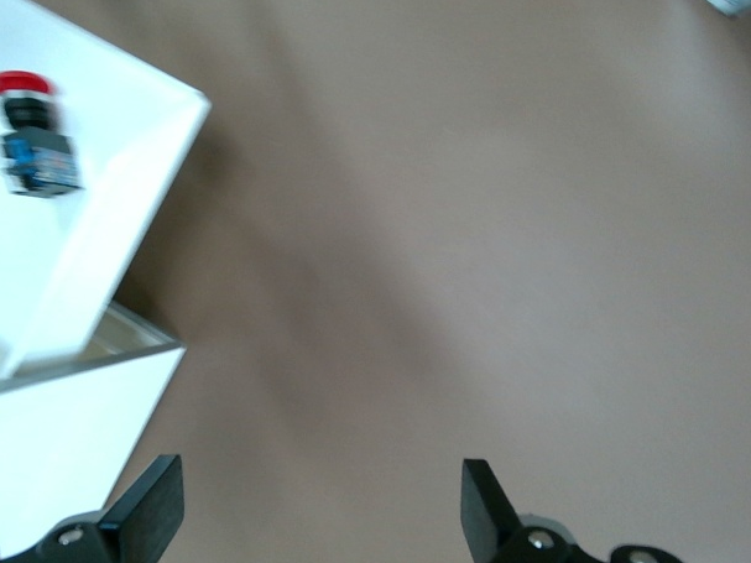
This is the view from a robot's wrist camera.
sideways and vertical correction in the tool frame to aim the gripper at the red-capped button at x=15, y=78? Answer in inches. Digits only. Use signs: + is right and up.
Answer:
-8.5, 7.3
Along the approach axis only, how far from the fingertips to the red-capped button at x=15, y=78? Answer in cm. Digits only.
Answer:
17.5
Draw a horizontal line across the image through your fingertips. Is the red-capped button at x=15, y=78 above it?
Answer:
yes
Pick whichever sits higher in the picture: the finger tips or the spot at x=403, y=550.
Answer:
the finger tips
